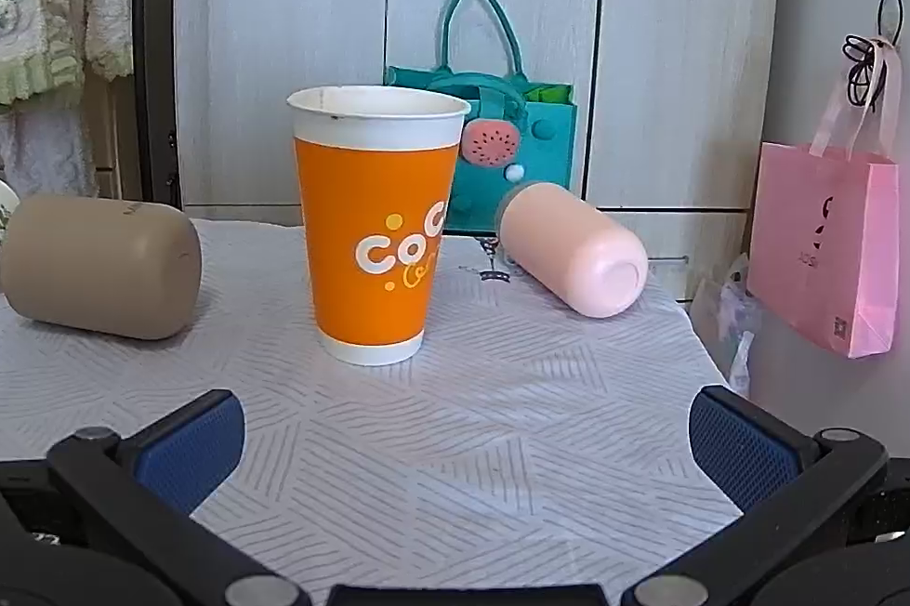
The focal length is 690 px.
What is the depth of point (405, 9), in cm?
107.3
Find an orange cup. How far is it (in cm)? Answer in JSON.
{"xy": [376, 223], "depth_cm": 32.7}
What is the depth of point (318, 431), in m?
0.302
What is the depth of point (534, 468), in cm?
28.8
